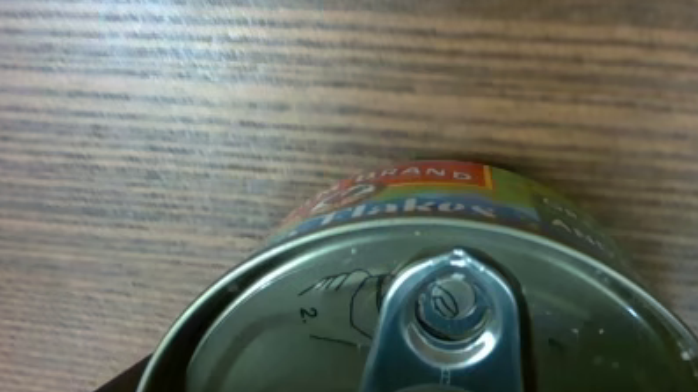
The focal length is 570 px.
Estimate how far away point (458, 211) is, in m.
0.069
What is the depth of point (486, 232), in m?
0.067
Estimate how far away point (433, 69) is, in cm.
9.3
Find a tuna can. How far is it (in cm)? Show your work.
Pixel: (438, 336)
Endpoints: (181, 318), (674, 318)
Apparent size = 674 − 181 = 493 px
Real size ≈ 6.0 cm
Depth = focal length × real size ÷ apparent size = 570 × 6.0 ÷ 493 = 6.9 cm
